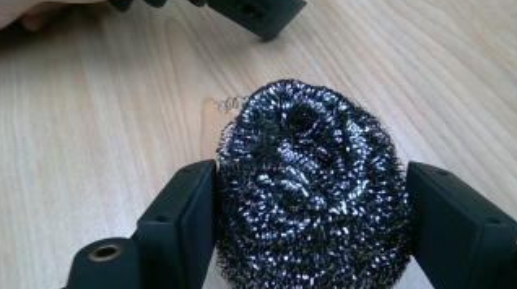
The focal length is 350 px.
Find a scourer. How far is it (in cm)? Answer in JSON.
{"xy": [317, 216], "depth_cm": 7.4}
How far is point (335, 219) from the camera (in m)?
0.074
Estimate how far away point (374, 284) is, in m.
0.078
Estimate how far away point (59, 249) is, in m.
0.127
